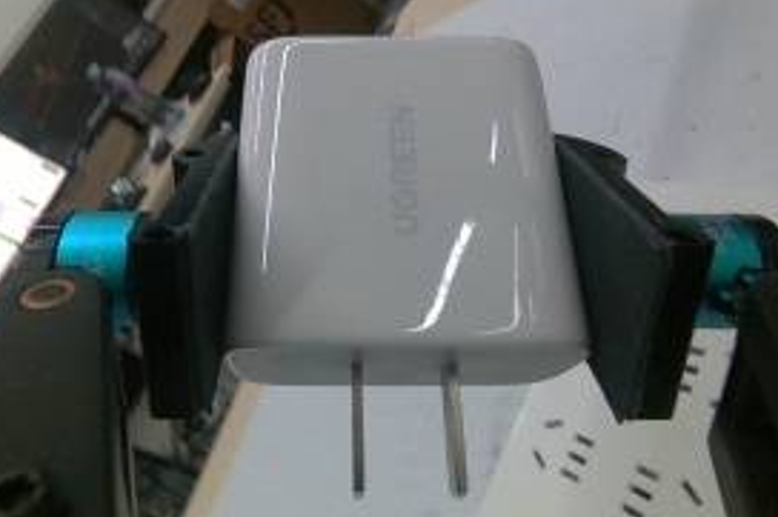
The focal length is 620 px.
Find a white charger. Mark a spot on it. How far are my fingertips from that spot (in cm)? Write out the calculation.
Where the fingertips would meet: pixel (393, 187), depth ≈ 11.2 cm
White charger: pixel (407, 272), depth ≈ 8.6 cm
Ahead = object depth - fingertip depth = 8.6 - 11.2 = -2.6 cm
Right of the fingertips ≈ 0.0 cm
Down from the fingertips ≈ 1.1 cm
Distance = √(ahead² + right² + down²) = √((-2.6)² + 0.0² + 1.1²) = 2.8 cm
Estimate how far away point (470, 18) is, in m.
0.535
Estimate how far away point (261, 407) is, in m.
0.467
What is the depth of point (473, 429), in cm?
29.7
